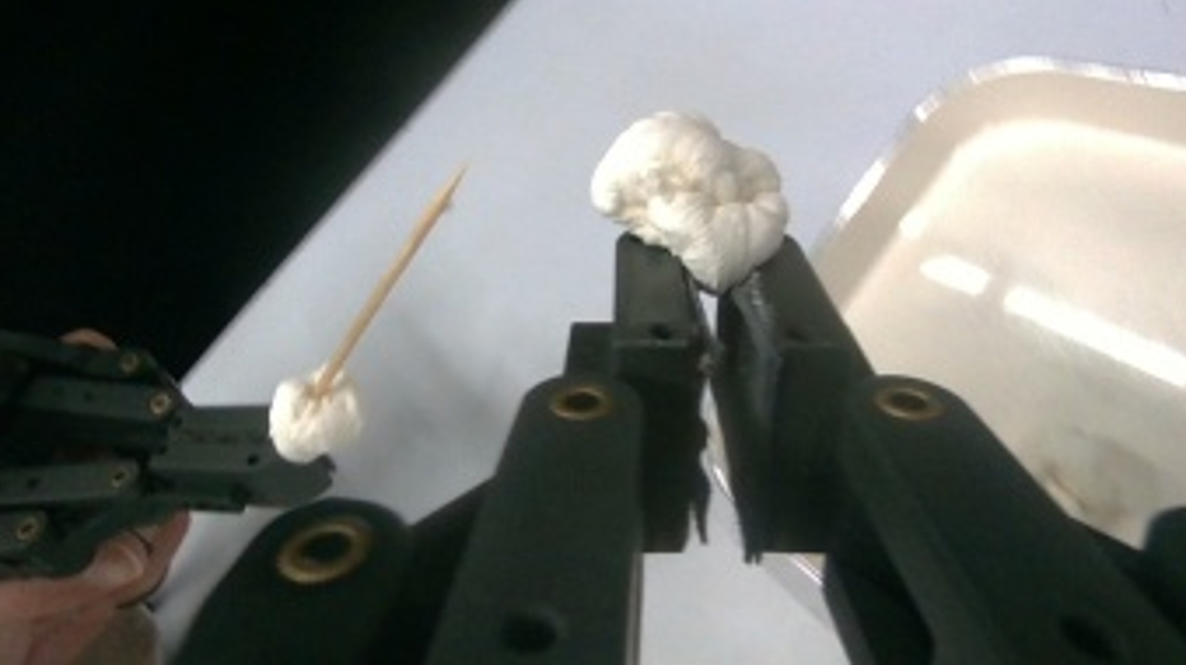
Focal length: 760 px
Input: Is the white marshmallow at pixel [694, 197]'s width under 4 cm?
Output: Yes.
